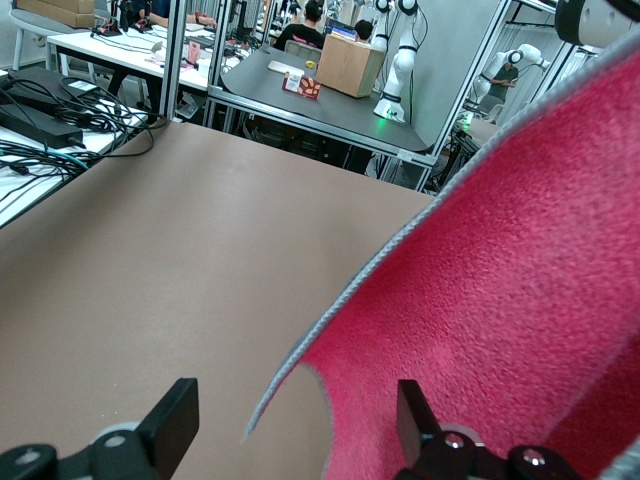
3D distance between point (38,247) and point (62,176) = 0.261 m
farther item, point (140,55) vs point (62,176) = point (140,55)
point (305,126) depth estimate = 1.839 m
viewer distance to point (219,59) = 1.770 m
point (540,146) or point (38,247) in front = point (540,146)
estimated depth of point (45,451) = 0.101 m
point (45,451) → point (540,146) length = 0.165 m
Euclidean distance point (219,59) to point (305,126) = 0.493 m
